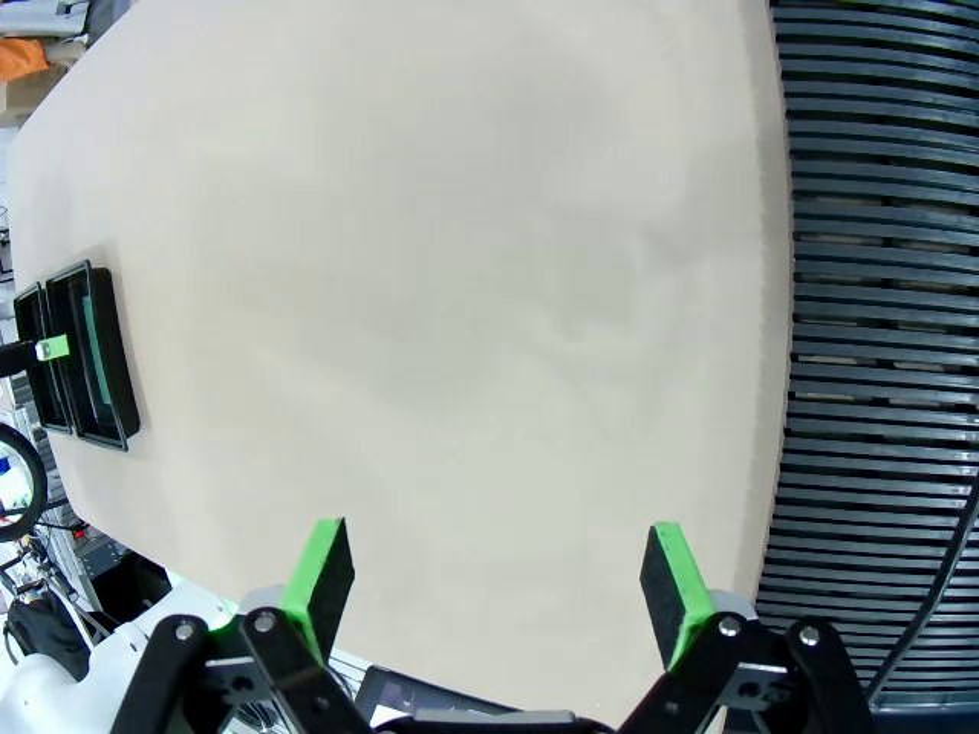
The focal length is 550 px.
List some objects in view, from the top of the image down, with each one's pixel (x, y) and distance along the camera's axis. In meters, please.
- black plastic tray: [31, 309]; 0.551 m
- black plastic tray: [94, 372]; 0.501 m

